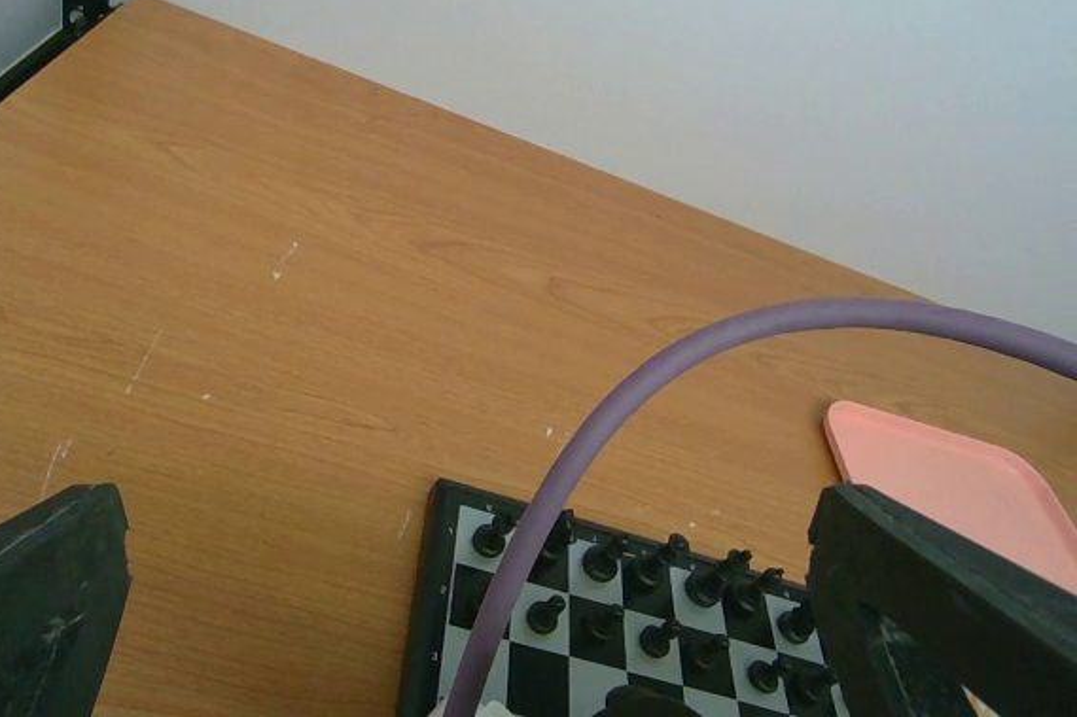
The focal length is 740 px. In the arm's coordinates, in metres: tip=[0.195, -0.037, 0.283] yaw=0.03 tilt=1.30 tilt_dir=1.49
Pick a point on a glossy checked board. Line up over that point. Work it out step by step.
Glossy checked board: at (608, 617)
Going straight down, the gripper lands: below the image
Gap right in the image ~ 0.172 m
Gap up in the image ~ 0.114 m
Image right, in the arm's axes = (cos(yaw), sin(yaw)) = (cos(0.03), sin(0.03)) = (1.000, 0.030)
Image up, in the arm's axes = (-sin(yaw), cos(yaw)) = (-0.030, 1.000)
Move = gap right * image right + gap up * image up = 0.172 * (1.000, 0.030) + 0.114 * (-0.030, 1.000) = (0.169, 0.119) m
Goal = tip + move = (0.195, -0.037) + (0.169, 0.119) = (0.364, 0.082) m
Distance to move = sqrt(0.169**2 + 0.119**2) = 0.207 m
Lined up to begin with (within 0.02 m)? 0.207 >= 0.02, so no
